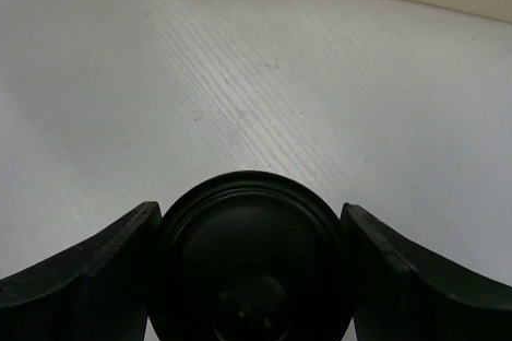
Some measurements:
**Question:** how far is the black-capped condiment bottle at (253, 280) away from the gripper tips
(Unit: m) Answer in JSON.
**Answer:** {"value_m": 0.042}

